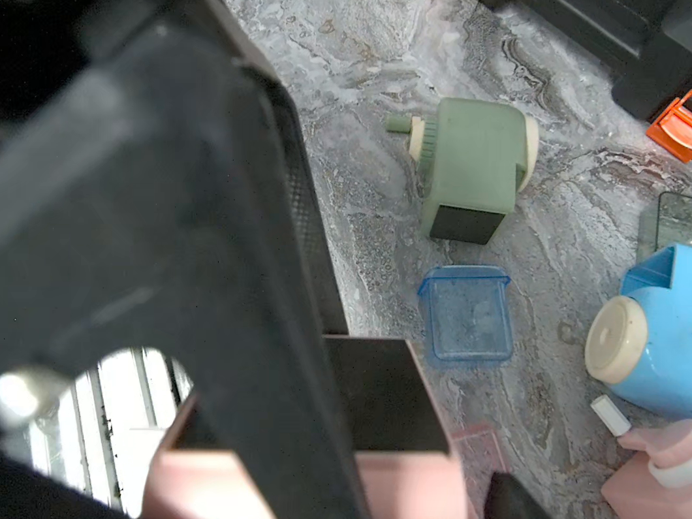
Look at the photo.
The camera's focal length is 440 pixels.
Q1. Pixel (660, 410) — depth (cm)?
A1. 24.8

Q2. Could you estimate how far pixel (561, 47) is from the camera (cm)?
A2. 37.8

Q3. i need the depth for pixel (644, 309)
In cm, please.
A3. 24.7

Q4. Would you say pixel (582, 184) or pixel (512, 354) is farther from the camera?
A4. pixel (582, 184)

Q5. Tell me the distance from the viewpoint to pixel (359, 26). In cm, please.
A5. 38.3

Q6. Tell me if pixel (412, 72) is nearer to the camera than 60 cm. True or false?
A6. true

